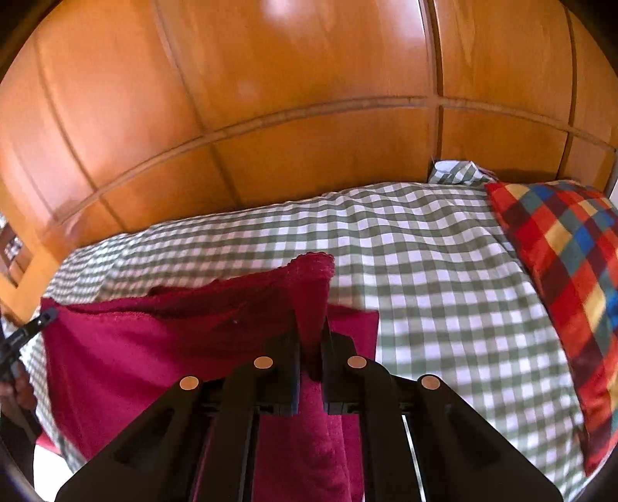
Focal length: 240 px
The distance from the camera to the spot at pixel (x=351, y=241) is 304 mm.
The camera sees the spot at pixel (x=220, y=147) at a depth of 377 mm.
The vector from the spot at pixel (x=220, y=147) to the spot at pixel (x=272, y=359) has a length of 407 mm.
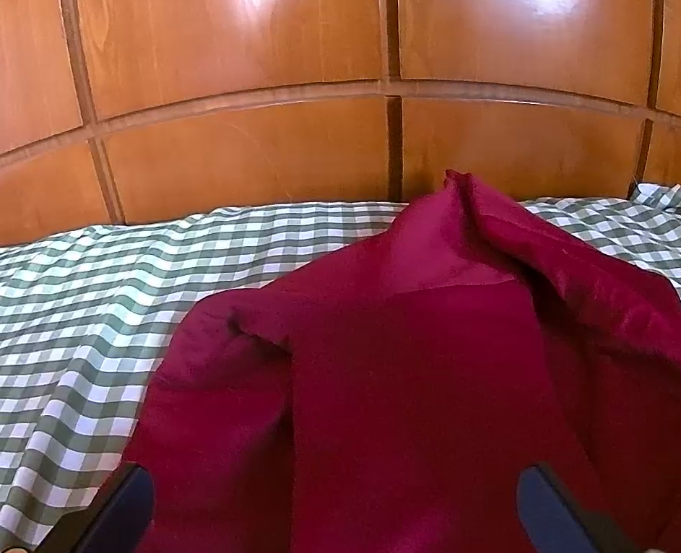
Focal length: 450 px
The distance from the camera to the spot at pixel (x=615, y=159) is 573 mm.
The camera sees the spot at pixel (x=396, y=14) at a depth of 476 mm.
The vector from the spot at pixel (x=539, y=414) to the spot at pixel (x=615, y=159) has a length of 541 mm.
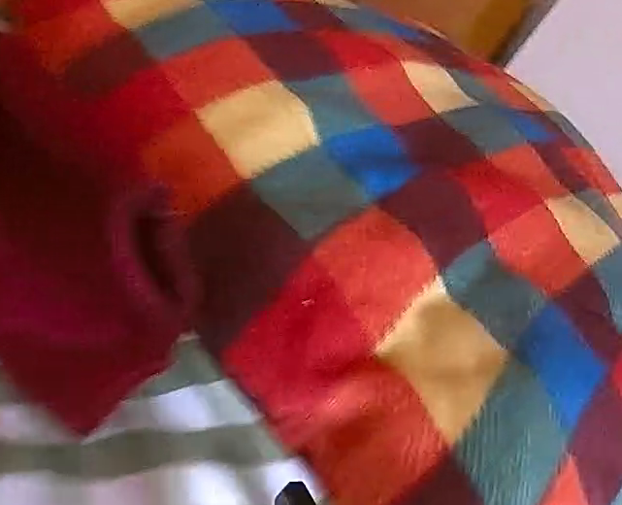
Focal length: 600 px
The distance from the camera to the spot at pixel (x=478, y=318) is 211 mm.
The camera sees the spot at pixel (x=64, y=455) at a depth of 154 mm.
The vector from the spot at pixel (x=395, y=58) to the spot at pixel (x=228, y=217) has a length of 195 mm.
